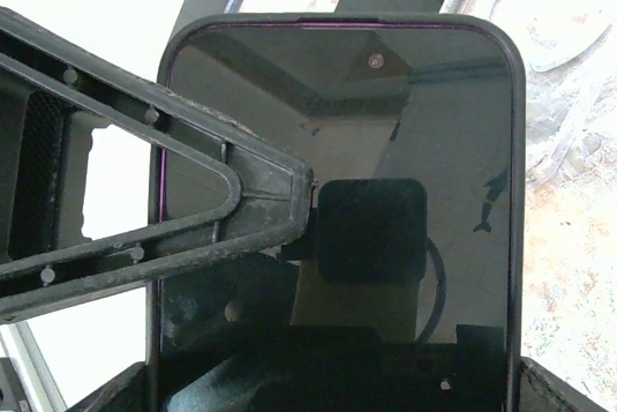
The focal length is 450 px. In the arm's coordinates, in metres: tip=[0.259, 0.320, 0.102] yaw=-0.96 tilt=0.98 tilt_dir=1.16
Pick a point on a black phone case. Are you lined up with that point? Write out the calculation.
Black phone case: pixel (341, 23)
Spot straight below the gripper: (332, 384)
Error right in the picture ≈ 0.021 m
Error up in the picture ≈ 0.067 m
Picture right, in the arm's axes = (cos(yaw), sin(yaw)) = (cos(-0.96), sin(-0.96)) = (0.574, -0.819)
Picture up, in the arm's axes = (-sin(yaw), cos(yaw)) = (0.819, 0.574)
Move = error right × picture right + error up × picture up = 0.021 × (0.574, -0.819) + 0.067 × (0.819, 0.574) = (0.067, 0.021) m
Target = tip + move = (0.259, 0.320) + (0.067, 0.021) = (0.326, 0.341) m
Distance to move = √(0.067² + 0.021²) = 0.070 m
Lined up (within 0.02 m)? 0.070 ≥ 0.02, so no
